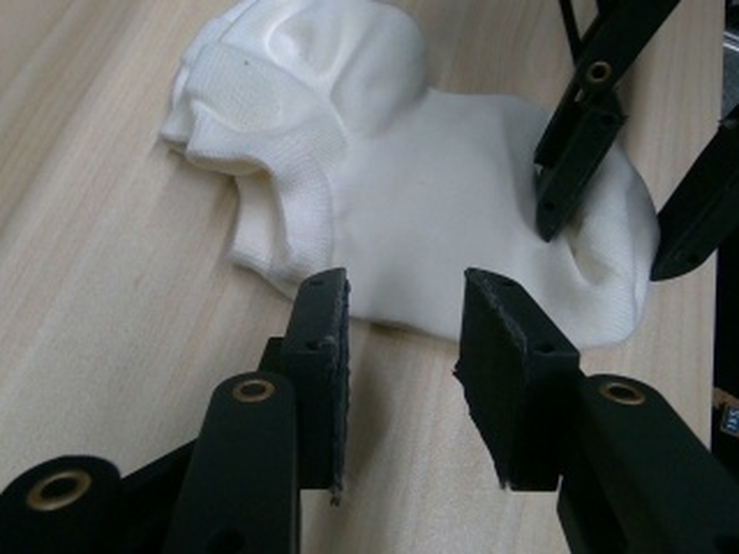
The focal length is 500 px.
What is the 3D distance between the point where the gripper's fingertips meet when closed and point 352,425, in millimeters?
39

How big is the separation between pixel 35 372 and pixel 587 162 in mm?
151

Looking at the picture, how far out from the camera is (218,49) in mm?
137

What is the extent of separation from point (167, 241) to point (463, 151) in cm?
9.0

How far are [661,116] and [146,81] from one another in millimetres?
182

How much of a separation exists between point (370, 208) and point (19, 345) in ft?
0.320

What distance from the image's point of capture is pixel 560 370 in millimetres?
69

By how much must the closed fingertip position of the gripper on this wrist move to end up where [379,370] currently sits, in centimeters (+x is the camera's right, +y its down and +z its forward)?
(-0.5, 1.8, 2.5)

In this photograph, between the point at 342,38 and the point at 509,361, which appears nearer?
the point at 509,361

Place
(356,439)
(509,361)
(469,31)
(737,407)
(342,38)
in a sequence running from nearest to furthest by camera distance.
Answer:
(509,361)
(356,439)
(342,38)
(469,31)
(737,407)

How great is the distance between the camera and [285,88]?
0.140 metres

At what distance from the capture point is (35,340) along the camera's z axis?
0.412 feet

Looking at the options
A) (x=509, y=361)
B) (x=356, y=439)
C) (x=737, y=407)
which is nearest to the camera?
(x=509, y=361)

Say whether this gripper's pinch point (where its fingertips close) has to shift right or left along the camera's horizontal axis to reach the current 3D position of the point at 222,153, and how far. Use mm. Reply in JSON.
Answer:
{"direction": "left", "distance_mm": 46}

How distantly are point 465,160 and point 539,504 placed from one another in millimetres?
98

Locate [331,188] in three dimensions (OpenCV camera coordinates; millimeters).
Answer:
(-11, -25, 139)

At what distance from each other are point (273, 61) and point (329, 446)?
0.114 m

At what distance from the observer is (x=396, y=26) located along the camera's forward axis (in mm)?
155

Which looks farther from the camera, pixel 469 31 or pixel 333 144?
pixel 469 31

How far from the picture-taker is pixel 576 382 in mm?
70

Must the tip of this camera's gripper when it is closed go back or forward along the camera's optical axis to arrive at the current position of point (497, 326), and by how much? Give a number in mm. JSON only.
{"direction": "back", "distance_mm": 34}

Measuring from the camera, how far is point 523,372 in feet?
0.231

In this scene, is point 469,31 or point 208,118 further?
point 469,31

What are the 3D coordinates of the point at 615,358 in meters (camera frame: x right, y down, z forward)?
(0.074, 0.025, 0.152)

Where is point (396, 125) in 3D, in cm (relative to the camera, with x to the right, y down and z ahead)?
(0.8, -4.5, 15.0)

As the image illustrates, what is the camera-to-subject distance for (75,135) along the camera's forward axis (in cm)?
14.5

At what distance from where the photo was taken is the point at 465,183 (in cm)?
14.8
